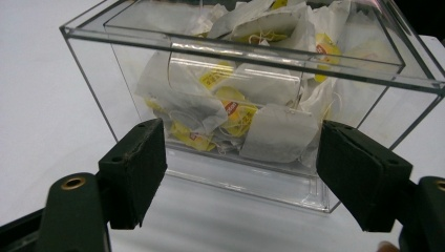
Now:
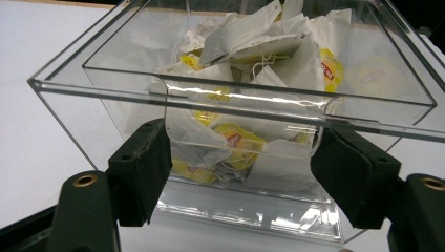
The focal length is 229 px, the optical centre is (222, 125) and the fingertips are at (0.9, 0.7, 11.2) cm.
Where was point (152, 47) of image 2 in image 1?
[166, 28]
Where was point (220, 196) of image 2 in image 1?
[219, 166]
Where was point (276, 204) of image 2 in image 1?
[269, 176]
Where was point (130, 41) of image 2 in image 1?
[146, 21]
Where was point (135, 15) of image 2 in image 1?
[150, 1]
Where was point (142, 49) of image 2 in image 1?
[156, 28]
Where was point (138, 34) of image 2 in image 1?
[153, 16]
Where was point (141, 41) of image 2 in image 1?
[156, 22]
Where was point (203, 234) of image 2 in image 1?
[203, 197]
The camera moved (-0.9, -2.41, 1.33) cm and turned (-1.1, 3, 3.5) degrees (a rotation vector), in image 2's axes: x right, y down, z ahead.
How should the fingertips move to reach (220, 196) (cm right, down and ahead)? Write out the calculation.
Match in image 1: (219, 166)
Lens distortion: small
With the camera's turn undone = (219, 166) rotated by (1.1, -3, -3.5) degrees = (209, 162)
Disparity in y = 162 − 196 = -34 px
Pixels from centre = 162 − 125 = 37 px
Depth = (focal length × move down − pixels from centre × move ahead) / disparity = (229 × (-2.41) − 37 × 1.33) / (-34) = (-551.89 − 49.21) / (-34) = -601.1 / (-34) = 17.7 cm
Right of the camera = (x − centre x) × depth / focal length = (220 − 222) × 17.7 / 229 = -0.2 cm
Down from the camera = (y − centre y) × depth / focal length = (196 − 125) × 17.7 / 229 = 5.5 cm
Offset = (right, down, depth) − fingertips = (-0.2, 5.5, 17.7) − (0.9, 0.7, 11.2) = (-1.1, 4.8, 6.5) cm
Is that point where the fingertips would close? no
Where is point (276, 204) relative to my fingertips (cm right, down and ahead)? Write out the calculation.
Match in image 1: (269, 176)
Lens distortion: small
With the camera's turn undone = (269, 176) rotated by (1.1, -3, -3.5) degrees = (259, 168)
Disparity in y = 168 − 204 = -36 px
Pixels from centre = 168 − 125 = 43 px
Depth = (focal length × move down − pixels from centre × move ahead) / disparity = (229 × (-2.41) − 43 × 1.33) / (-36) = (-551.89 − 57.19) / (-36) = -609.08 / (-36) = 16.9 cm
Right of the camera = (x − centre x) × depth / focal length = (276 − 222) × 16.9 / 229 = 4.0 cm
Down from the camera = (y − centre y) × depth / focal length = (204 − 125) × 16.9 / 229 = 5.8 cm
Offset = (right, down, depth) − fingertips = (4.0, 5.8, 16.9) − (0.9, 0.7, 11.2) = (3.1, 5.1, 5.7) cm
Is that point where the fingertips would close? no
